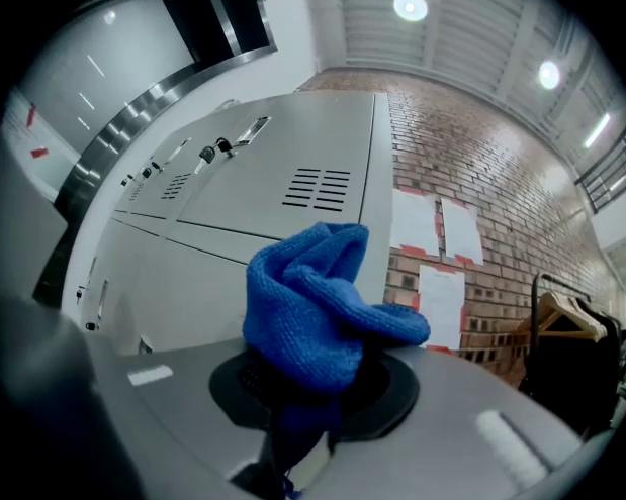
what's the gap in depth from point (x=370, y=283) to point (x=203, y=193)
~8 cm
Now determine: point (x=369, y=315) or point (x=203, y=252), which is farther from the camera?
point (x=203, y=252)
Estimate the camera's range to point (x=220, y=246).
~16 cm
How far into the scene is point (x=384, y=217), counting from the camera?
~14 cm
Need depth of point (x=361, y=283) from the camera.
~12 cm
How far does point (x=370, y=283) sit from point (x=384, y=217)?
~7 cm
